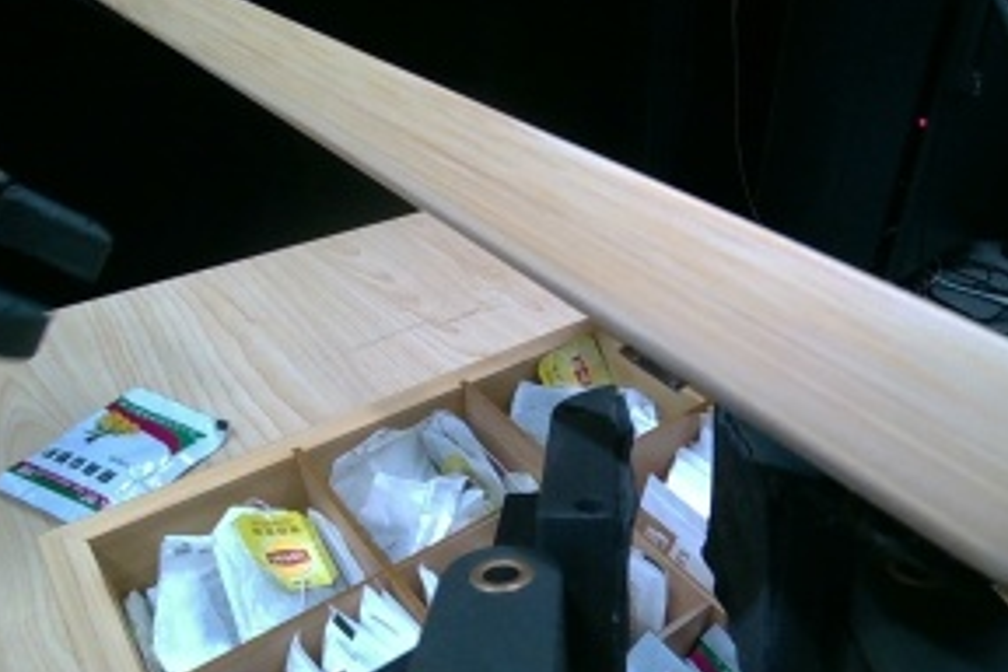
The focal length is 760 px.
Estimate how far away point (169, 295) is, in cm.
49.0
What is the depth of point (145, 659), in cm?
21.7
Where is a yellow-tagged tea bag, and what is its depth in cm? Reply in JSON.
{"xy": [281, 544], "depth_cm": 24.8}
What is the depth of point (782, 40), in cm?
154.6
